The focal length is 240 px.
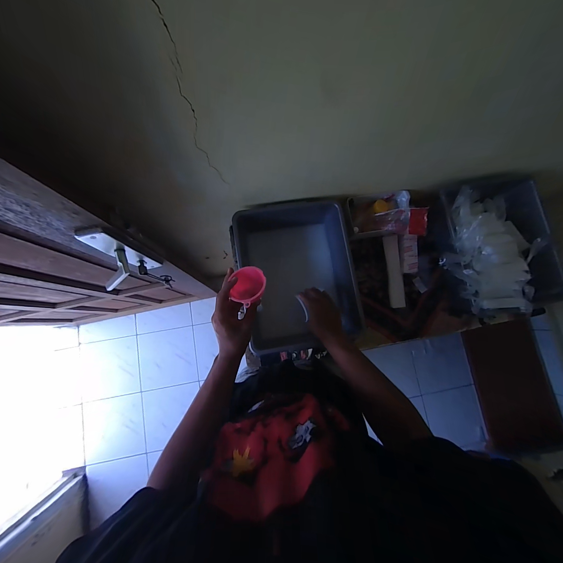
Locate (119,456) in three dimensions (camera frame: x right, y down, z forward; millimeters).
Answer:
(-805, 869, 1218)

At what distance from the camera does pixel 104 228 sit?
41.5 cm

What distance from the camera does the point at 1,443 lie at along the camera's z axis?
4.919ft

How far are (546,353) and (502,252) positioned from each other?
91.4 centimetres

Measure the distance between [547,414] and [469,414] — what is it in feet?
1.071

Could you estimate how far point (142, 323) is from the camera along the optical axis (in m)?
1.337

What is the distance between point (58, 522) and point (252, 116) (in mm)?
1733

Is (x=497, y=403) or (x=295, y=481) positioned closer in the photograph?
(x=295, y=481)

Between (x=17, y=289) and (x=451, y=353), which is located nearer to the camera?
(x=17, y=289)

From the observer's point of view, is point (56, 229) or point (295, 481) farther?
point (56, 229)

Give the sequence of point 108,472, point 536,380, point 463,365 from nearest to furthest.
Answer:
point 536,380
point 108,472
point 463,365

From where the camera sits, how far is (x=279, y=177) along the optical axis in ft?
2.191

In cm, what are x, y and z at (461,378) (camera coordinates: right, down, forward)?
(99.4, 53.6, 135.5)

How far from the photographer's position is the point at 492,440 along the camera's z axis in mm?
1095

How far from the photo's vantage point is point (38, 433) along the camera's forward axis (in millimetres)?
1420

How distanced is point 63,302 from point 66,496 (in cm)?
94.9

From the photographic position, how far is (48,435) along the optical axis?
4.610 feet

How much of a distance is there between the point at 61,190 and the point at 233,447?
1.539 feet

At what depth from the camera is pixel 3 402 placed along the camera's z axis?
4.657ft

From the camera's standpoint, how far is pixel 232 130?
59.0 cm

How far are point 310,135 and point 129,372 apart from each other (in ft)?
4.639

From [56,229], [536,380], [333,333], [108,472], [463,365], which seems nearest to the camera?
[56,229]

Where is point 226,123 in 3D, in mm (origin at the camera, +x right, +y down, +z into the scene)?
(-129, -372, 576)
